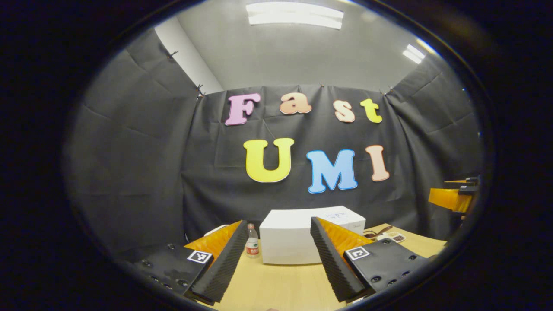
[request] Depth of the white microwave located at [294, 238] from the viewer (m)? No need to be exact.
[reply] 0.45 m
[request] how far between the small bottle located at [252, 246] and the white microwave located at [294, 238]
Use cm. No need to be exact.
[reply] 24 cm
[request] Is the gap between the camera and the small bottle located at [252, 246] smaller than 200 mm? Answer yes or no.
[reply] no
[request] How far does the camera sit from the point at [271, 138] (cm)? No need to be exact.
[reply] 98 cm
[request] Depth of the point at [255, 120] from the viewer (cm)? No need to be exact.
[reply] 105 cm
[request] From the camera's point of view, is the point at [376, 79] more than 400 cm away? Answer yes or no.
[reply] no
